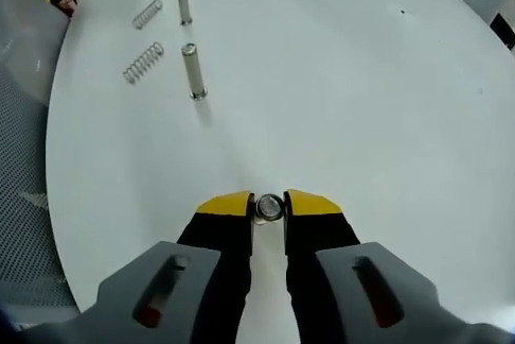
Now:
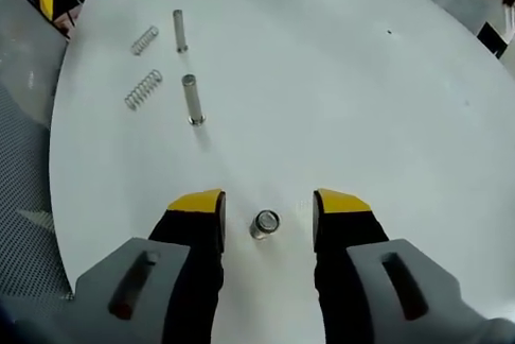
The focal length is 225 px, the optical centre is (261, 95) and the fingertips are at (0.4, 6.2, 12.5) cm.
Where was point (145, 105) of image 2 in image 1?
[145, 79]
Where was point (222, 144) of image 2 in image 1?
[224, 119]
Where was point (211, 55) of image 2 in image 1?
[216, 29]
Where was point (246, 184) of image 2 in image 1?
[248, 161]
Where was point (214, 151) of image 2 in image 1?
[216, 126]
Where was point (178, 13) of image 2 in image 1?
out of view
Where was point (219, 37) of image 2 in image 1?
[225, 10]
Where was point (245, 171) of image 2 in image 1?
[248, 148]
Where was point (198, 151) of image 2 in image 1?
[199, 126]
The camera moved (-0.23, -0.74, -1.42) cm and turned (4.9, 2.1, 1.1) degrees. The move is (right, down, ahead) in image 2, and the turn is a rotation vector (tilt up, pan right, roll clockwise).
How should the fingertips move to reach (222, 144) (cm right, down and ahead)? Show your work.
In image 1: (224, 119)
Lens distortion: small
With the camera's turn undone = (224, 119) rotated by (-4.9, -2.1, -1.1) degrees = (216, 140)
Shift in x = 216 − 222 = -6 px, too small to triangulate
Depth by eye ≈ 20.4 cm
Right of the camera ≈ -3.7 cm
Down from the camera ≈ 4.6 cm
Offset = (right, down, depth) − fingertips = (-3.7, 4.6, 20.4) − (0.4, 6.2, 12.5) = (-4.1, -1.6, 7.9) cm
Between the fingers? no
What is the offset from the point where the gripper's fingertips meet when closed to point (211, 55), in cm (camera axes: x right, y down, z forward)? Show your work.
In image 1: (216, 29)
Lens distortion: small
With the camera's turn undone = (216, 29) rotated by (-4.9, -2.1, -1.1) degrees = (207, 50)
Shift in y = 50 − 55 = -5 px, too small to triangulate
Depth by eye ≈ 28.5 cm
Right of the camera ≈ -6.6 cm
Down from the camera ≈ -5.1 cm
Offset = (right, down, depth) − fingertips = (-6.6, -5.1, 28.5) − (0.4, 6.2, 12.5) = (-7.0, -11.3, 16.0) cm
Between the fingers? no
